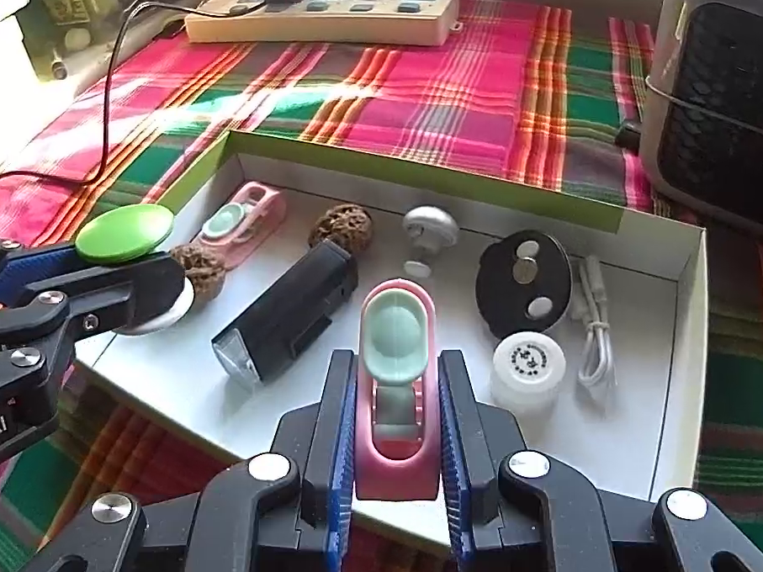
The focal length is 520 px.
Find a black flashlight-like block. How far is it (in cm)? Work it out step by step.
Position in the image: (294, 311)
Edges: (266, 289), (313, 340)
Apparent span = √((313 - 266)² + (340 - 289)²) = 69 px
Real span ≈ 2.8 cm
Distance = focal length · real span / apparent span = 520 · 2.8 / 69 = 21.1 cm
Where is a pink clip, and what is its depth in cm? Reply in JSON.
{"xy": [396, 467], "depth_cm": 9.8}
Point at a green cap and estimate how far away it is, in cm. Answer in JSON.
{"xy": [121, 235], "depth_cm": 14.3}
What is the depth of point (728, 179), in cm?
21.3
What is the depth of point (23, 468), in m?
0.17
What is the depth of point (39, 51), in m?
0.49
